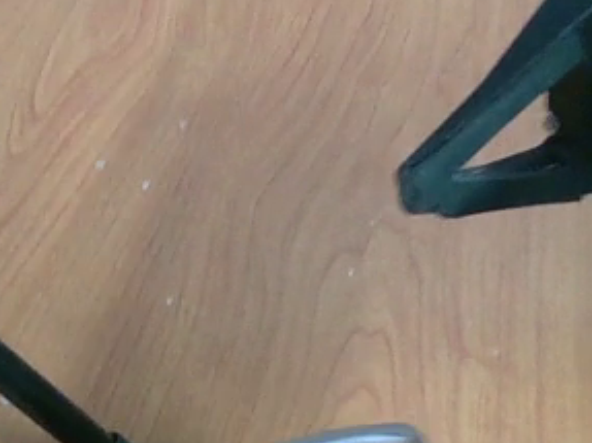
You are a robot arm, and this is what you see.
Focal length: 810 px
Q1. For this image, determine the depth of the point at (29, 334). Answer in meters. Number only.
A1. 0.32

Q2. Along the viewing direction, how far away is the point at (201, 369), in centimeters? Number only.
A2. 33

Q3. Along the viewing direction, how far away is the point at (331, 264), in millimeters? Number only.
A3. 377

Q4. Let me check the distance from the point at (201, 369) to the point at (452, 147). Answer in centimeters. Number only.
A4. 17

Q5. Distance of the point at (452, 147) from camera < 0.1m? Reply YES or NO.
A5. NO.

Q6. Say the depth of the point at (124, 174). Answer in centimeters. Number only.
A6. 37

